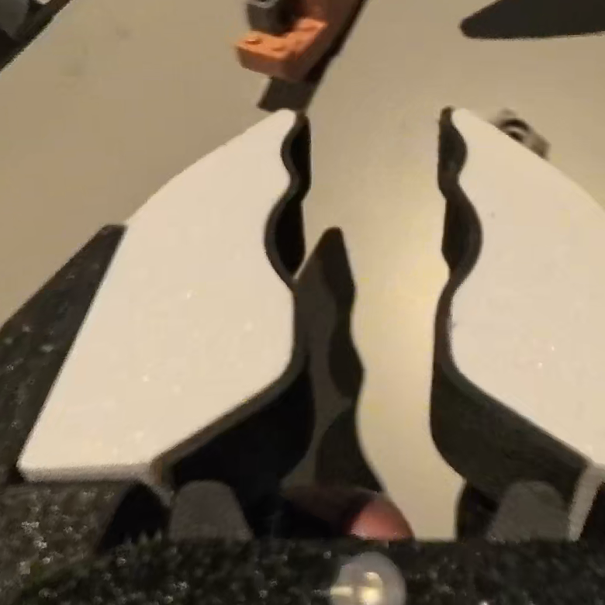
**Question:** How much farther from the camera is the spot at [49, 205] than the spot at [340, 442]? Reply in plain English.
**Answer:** by 4.2 centimetres

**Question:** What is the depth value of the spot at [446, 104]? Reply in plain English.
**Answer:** Around 17.6 centimetres.

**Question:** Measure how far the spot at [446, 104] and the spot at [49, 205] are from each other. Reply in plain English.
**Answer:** Looks like 12.8 centimetres.

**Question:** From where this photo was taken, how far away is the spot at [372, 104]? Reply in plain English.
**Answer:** The camera is 18.3 centimetres from the spot at [372, 104].

